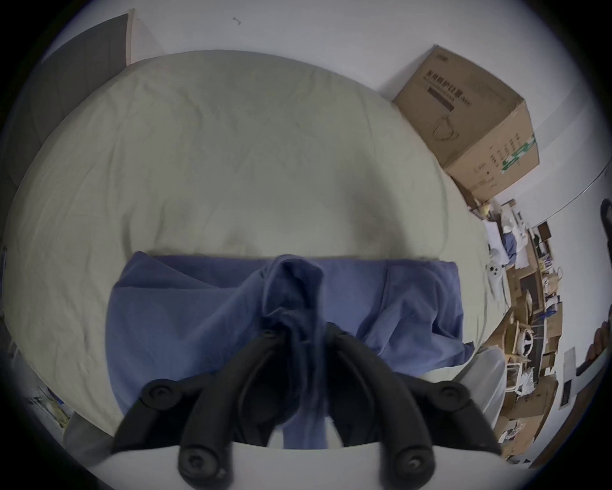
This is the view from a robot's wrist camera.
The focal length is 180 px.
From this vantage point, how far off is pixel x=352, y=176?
approximately 27.2 centimetres
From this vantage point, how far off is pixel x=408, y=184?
approximately 33.9 centimetres
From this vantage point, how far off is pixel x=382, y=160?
approximately 33.6 centimetres
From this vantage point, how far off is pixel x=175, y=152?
approximately 18.0 centimetres
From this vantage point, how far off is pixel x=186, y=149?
approximately 18.8 centimetres
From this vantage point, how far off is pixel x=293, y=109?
approximately 30.5 centimetres
